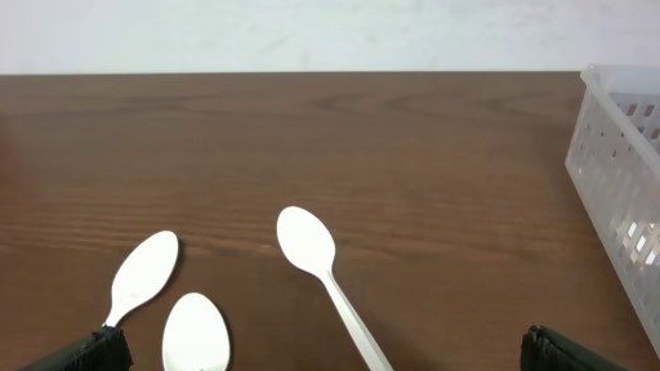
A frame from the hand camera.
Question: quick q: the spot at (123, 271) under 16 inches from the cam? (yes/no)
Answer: Yes

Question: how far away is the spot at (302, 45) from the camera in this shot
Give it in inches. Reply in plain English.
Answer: In camera coordinates, the spot at (302, 45) has a depth of 22.1 inches.

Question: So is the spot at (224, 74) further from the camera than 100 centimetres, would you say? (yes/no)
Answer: No

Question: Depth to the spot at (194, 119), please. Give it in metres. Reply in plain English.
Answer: In this image, the depth of the spot at (194, 119) is roughly 0.478 metres.

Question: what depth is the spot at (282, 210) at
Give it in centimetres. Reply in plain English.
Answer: The spot at (282, 210) has a depth from the camera of 34.7 centimetres.

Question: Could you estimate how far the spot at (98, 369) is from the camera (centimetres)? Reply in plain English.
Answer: The range from the camera to the spot at (98, 369) is 8.2 centimetres.

